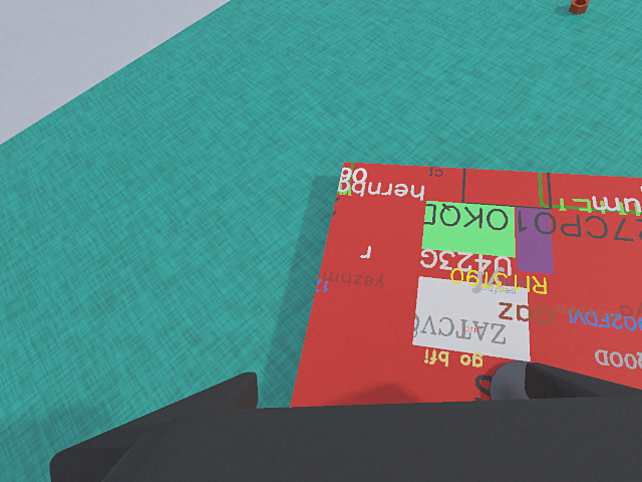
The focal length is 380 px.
Using depth, how far is the book at 497,286 from the nut at 579,6?
a) 8 in
b) 15 in
c) 4 in
a) 8 in

Using depth, how far is the spot at 209,161 from the spot at 341,257?
a) 4 in
b) 9 in
a) 4 in

Using depth, how far is the spot at 623,102 from the spot at 265,25?
a) 10 in
b) 15 in
a) 10 in

Using depth, how far is the spot at 289,6 from the spot at 181,386?
a) 11 in
b) 22 in
a) 11 in

